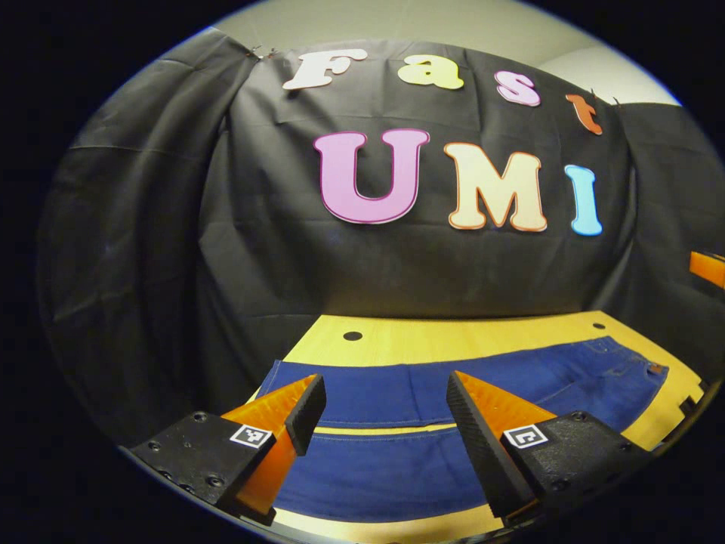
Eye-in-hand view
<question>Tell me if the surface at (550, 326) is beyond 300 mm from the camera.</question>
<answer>yes</answer>
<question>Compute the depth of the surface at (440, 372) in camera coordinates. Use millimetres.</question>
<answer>about 421 mm</answer>
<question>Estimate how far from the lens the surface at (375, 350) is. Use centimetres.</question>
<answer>about 54.1 cm</answer>
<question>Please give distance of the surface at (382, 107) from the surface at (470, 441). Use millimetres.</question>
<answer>about 814 mm</answer>
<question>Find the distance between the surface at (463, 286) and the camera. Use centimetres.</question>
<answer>about 65.8 cm</answer>
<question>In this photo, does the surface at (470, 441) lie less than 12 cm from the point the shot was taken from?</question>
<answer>yes</answer>
